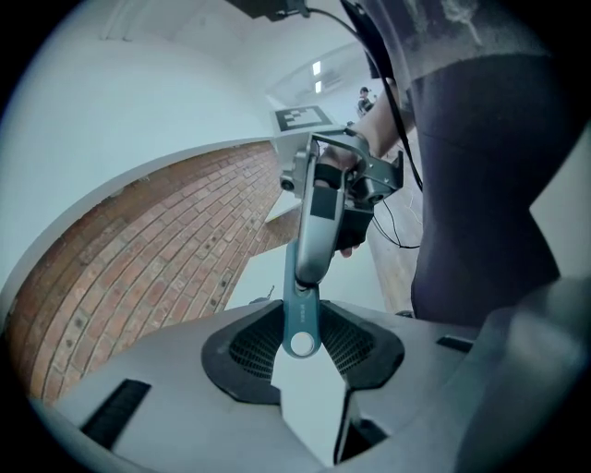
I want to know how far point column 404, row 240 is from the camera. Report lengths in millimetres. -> 1111
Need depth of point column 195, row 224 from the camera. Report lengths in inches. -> 23.8
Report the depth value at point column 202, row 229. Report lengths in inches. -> 24.8
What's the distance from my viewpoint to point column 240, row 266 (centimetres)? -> 75.2
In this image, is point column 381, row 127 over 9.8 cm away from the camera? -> Yes.
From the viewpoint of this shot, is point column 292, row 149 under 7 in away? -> Yes.
